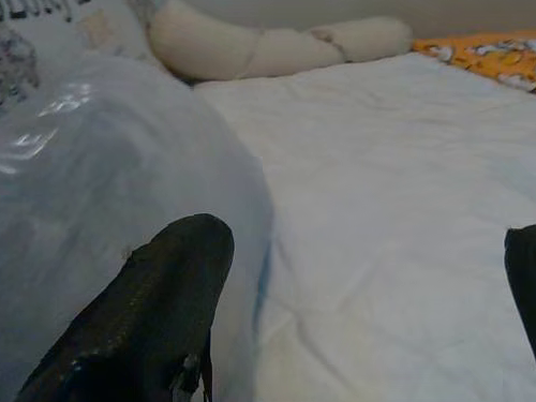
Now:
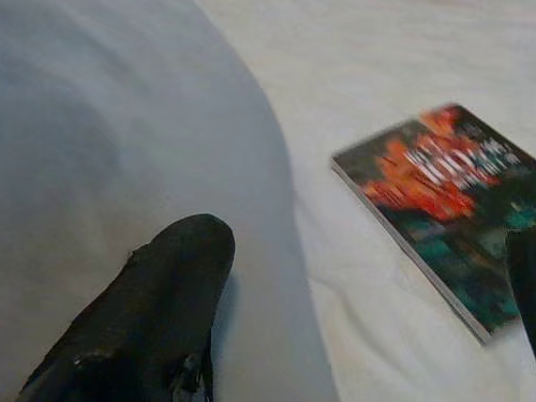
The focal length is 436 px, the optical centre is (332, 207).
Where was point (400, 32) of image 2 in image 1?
[395, 143]
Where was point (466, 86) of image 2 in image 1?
[438, 181]
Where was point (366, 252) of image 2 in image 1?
[324, 288]
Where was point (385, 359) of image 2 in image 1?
[319, 358]
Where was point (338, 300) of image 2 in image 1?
[294, 318]
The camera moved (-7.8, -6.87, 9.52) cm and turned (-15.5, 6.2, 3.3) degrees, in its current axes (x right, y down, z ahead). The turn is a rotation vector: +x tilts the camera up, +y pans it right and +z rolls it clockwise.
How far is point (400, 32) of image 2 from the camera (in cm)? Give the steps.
In image 1: (395, 143)
Lens distortion: small
With the camera's turn undone = (395, 143) rotated by (15.5, -6.2, -3.3) degrees = (343, 13)
Shift in x = 343 − 400 = -57 px
Pixels from centre = 343 − 332 = 11 px
Depth = (focal length × move right − pixels from centre × move ahead) / shift = (436 × (-7.8) − 11 × 9.52) / (-57) = (-3400.8 − 104.72) / (-57) = -3505.52 / (-57) = 61.5 cm
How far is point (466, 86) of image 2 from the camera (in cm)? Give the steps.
In image 1: (438, 181)
Lens distortion: small
With the camera's turn undone = (438, 181) rotated by (15.5, -6.2, -3.3) degrees = (388, 54)
Shift in x = 388 − 466 = -78 px
Pixels from centre = 388 − 332 = 56 px
Depth = (focal length × move right − pixels from centre × move ahead) / shift = (436 × (-7.8) − 56 × 9.52) / (-78) = (-3400.8 − 533.12) / (-78) = -3933.92 / (-78) = 50.4 cm
